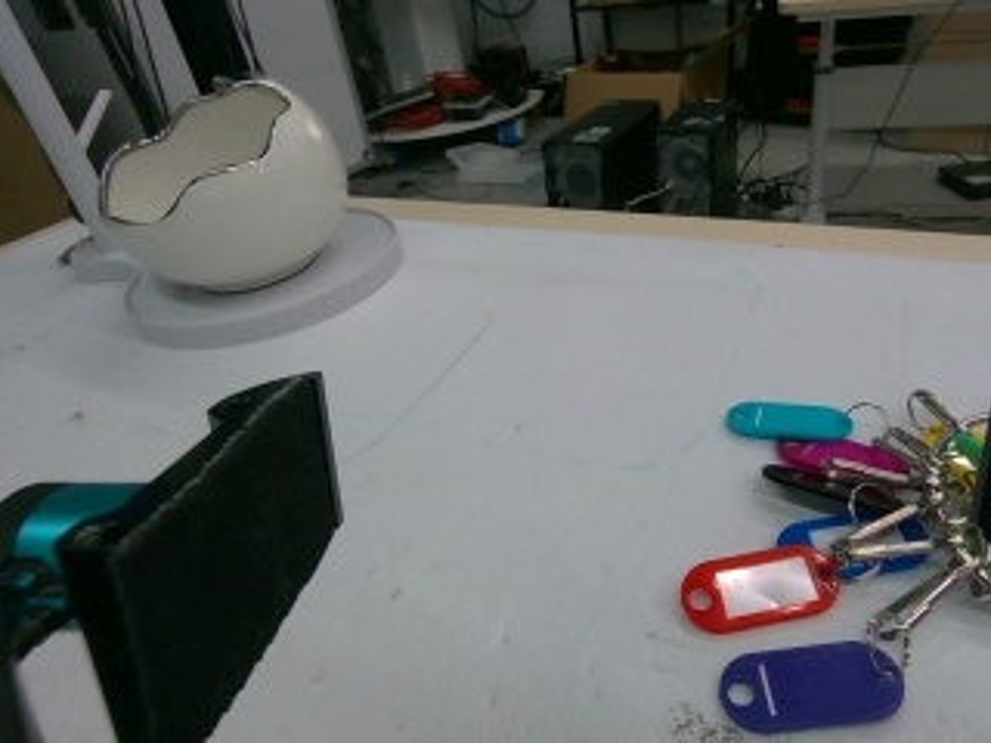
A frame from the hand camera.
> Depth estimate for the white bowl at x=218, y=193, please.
33.6 cm from the camera.
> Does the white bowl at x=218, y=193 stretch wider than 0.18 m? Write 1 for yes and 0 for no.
0
